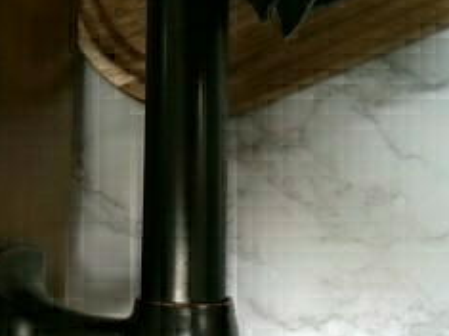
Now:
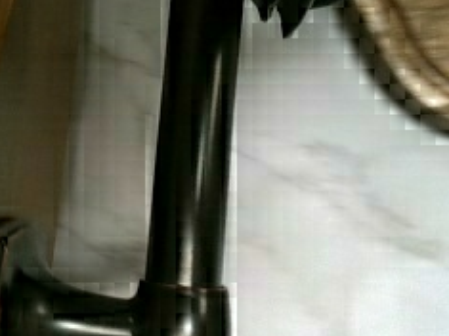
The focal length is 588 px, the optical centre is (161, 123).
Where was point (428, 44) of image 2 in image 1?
[118, 22]
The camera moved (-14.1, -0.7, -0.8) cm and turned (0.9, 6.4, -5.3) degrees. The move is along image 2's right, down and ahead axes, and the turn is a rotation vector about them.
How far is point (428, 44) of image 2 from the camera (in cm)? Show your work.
Same point in image 1: (118, 22)
Lens distortion: small
Without the rotation = (118, 22) rotated by (-0.9, -6.4, 5.3) degrees = (61, 24)
Disparity in x = 61 - 428 = -367 px
Pixels from centre = 61 - 161 = -100 px
Depth = (focal length * move right - pixels from centre * move ahead) / disparity = (588 * (-14.1) - (-100) * (-0.8)) / (-367) = (-8290.8 - 80) / (-367) = -8370.8 / (-367) = 22.8 cm
